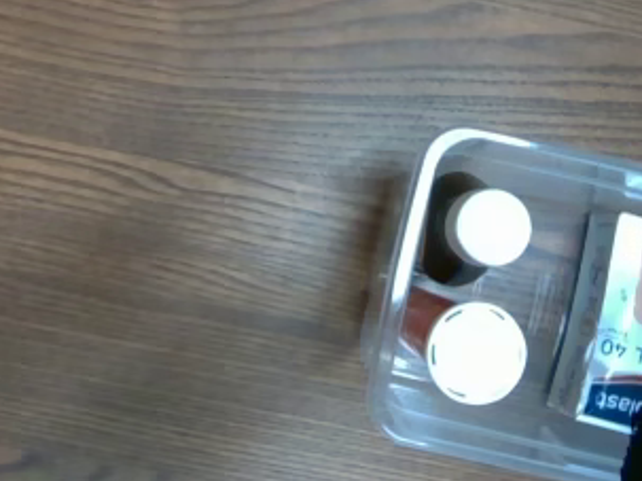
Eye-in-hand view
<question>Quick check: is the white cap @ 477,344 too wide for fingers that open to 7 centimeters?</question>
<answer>no</answer>
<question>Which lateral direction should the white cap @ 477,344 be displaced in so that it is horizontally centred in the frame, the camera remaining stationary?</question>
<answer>left</answer>
